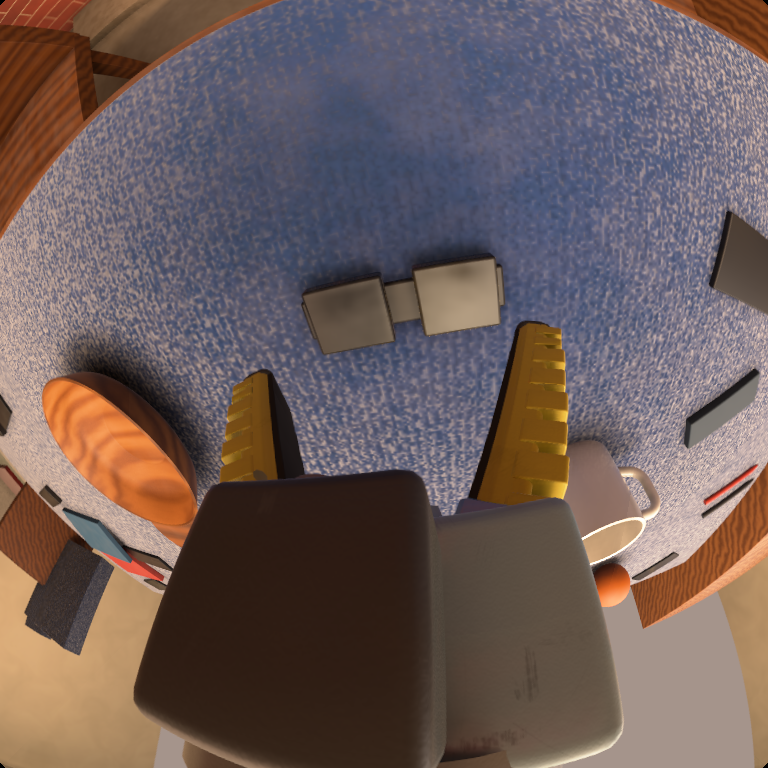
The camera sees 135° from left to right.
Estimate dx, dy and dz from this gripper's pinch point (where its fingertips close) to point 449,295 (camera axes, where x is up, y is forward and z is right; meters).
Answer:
(0.047, 0.041, 0.034)

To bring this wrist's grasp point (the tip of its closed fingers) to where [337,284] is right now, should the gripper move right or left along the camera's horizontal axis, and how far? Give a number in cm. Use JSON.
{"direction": "left", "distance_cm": 3.2}

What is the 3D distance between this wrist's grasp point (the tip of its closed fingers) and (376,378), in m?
0.10

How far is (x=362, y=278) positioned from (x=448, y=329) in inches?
2.40

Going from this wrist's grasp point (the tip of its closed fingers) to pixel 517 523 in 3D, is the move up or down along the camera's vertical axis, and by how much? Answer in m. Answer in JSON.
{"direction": "down", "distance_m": 0.028}

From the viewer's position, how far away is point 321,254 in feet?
0.61

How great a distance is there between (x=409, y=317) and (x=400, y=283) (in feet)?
0.08

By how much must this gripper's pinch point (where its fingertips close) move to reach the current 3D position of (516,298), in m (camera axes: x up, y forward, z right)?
(0.051, 0.054, 0.083)

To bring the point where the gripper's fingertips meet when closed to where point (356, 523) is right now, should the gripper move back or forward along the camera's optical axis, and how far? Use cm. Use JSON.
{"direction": "back", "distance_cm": 11.1}

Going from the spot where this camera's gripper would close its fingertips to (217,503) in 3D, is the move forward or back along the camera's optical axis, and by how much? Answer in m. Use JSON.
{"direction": "back", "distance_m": 0.105}

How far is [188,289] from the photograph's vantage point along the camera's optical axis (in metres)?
0.20

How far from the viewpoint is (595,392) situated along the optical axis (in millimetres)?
236

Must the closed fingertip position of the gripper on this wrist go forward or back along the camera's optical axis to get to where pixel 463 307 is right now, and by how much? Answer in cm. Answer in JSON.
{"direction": "forward", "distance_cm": 4.5}

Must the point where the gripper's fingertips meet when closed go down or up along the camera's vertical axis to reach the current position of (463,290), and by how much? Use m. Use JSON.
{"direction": "up", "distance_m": 0.049}

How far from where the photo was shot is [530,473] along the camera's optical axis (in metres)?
0.07

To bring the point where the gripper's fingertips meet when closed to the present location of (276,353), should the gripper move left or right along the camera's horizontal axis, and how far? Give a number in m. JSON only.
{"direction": "left", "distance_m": 0.083}

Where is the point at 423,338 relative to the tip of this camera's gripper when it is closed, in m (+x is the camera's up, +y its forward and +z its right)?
(0.025, 0.075, 0.023)

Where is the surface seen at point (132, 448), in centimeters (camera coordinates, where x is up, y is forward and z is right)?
(-7.7, 30.4, -30.2)

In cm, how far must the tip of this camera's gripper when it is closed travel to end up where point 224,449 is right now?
7.7

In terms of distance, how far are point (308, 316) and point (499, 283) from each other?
12.4 centimetres
